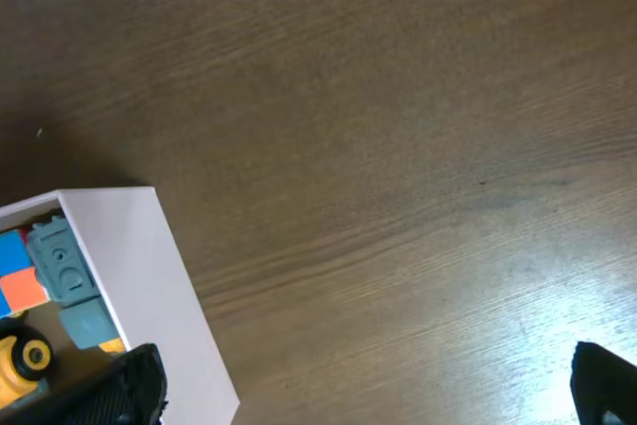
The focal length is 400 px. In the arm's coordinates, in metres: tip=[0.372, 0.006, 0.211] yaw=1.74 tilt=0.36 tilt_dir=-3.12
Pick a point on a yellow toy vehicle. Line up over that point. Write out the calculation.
Yellow toy vehicle: pixel (9, 364)
Going straight down, the gripper lands at: (343, 243)
Gap right in the image ≈ -0.232 m
Gap up in the image ≈ -0.080 m
Image right, in the arm's axes = (cos(yaw), sin(yaw)) = (cos(1.74), sin(1.74)) = (-0.168, 0.986)
Image up, in the arm's axes = (-sin(yaw), cos(yaw)) = (-0.986, -0.168)
Move = gap right × image right + gap up × image up = -0.232 × (-0.168, 0.986) + (-0.080) × (-0.986, -0.168) = (0.118, -0.215) m
New position = tip + move = (0.372, 0.006) + (0.118, -0.215) = (0.490, -0.209) m
Length of the move = √(0.118² + (-0.215)²) = 0.245 m
Already lined up (within 0.02 m)? 0.245 ≥ 0.02, so no
